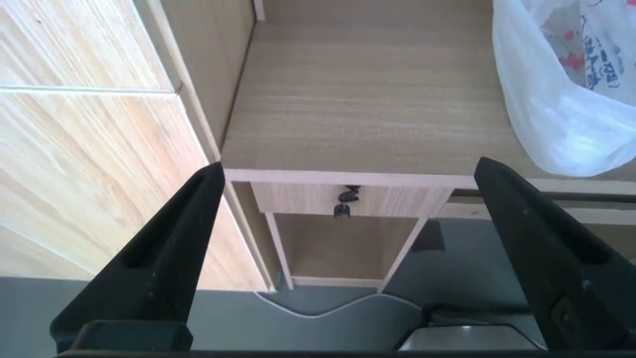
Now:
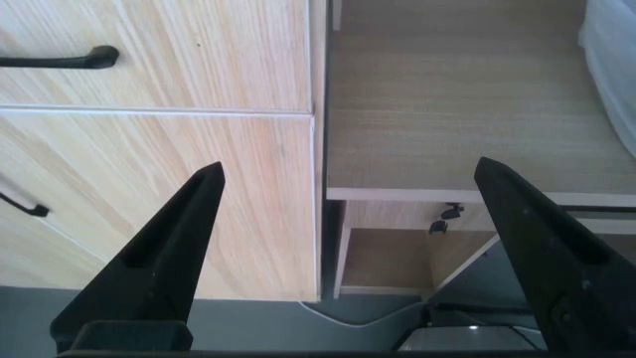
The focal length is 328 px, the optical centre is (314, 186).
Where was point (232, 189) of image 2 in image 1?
[134, 171]
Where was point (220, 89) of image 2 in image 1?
[79, 66]
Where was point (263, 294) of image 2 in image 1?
[213, 283]
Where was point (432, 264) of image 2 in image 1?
[383, 255]
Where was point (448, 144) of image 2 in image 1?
[346, 128]
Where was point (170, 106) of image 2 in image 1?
[40, 85]
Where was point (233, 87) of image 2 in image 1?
[90, 64]
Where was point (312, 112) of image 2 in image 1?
[176, 91]
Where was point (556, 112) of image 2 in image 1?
[459, 99]
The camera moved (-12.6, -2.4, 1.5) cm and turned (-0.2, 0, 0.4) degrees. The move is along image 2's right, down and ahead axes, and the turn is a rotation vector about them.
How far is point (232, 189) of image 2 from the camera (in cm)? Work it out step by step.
In image 1: (134, 171)
Lens distortion: small
Without the rotation = (134, 171) rotated by (0.2, 0, -0.4) degrees = (134, 171)
Shift in x = 134 - 232 = -98 px
Pixels from centre = 134 - 314 = -180 px
Depth = (focal length * move right - pixels from centre * move ahead) / shift = (328 * (-12.6) - (-180) * 1.5) / (-98) = (-4132.8 - (-270)) / (-98) = -3862.8 / (-98) = 39.4 cm
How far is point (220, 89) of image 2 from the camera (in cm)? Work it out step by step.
In image 1: (79, 66)
Lens distortion: small
Without the rotation = (79, 66) rotated by (0.2, 0, -0.4) degrees = (78, 66)
Shift in x = 78 - 220 = -142 px
Pixels from centre = 78 - 314 = -236 px
Depth = (focal length * move right - pixels from centre * move ahead) / shift = (328 * (-12.6) - (-236) * 1.5) / (-142) = (-4132.8 - (-354)) / (-142) = -3778.8 / (-142) = 26.6 cm
